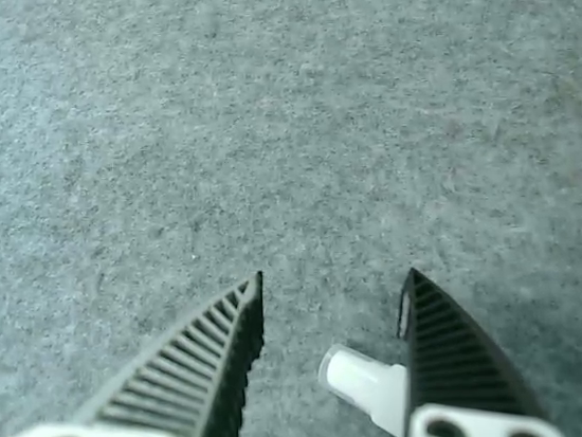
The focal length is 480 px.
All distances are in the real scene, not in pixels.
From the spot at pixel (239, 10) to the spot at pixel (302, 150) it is 13.6 cm.
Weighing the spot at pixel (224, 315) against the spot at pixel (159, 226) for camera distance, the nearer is the spot at pixel (224, 315).
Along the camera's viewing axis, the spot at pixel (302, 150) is 25.4 cm out.
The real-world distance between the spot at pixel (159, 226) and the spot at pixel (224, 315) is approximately 15.1 cm.
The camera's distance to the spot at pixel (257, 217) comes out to 24.1 cm.
